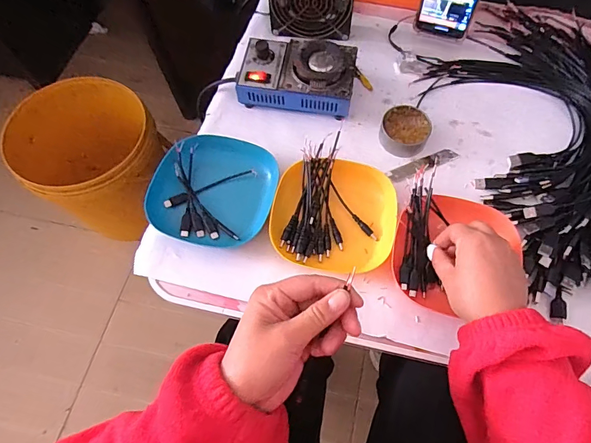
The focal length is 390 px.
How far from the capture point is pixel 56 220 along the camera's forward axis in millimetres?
1129

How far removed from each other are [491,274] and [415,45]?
39.5 centimetres

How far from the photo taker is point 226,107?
555 mm

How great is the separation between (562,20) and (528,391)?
59.9 cm

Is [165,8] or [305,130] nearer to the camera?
[305,130]

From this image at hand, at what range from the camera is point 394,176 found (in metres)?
0.495

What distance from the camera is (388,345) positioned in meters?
0.411

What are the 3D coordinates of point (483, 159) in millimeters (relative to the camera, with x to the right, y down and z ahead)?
(251, -82, 504)

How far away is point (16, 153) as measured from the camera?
901mm

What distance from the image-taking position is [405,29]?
586mm

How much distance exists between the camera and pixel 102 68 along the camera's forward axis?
1.312 metres

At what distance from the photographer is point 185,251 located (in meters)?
0.464

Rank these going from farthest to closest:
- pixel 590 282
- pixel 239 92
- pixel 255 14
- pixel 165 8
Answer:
pixel 165 8 → pixel 255 14 → pixel 239 92 → pixel 590 282

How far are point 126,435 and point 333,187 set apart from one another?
1.020ft

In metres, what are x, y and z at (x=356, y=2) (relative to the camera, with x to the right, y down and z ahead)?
(0.101, -0.358, 0.635)

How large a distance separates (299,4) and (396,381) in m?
0.516

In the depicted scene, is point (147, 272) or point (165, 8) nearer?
point (147, 272)

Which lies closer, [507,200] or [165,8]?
[507,200]

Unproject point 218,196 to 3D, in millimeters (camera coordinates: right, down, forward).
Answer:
(-92, -31, 487)

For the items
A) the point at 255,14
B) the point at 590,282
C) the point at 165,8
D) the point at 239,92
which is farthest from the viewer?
the point at 165,8

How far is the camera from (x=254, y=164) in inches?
19.59

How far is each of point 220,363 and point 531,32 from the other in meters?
0.635

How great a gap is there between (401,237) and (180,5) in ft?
2.372
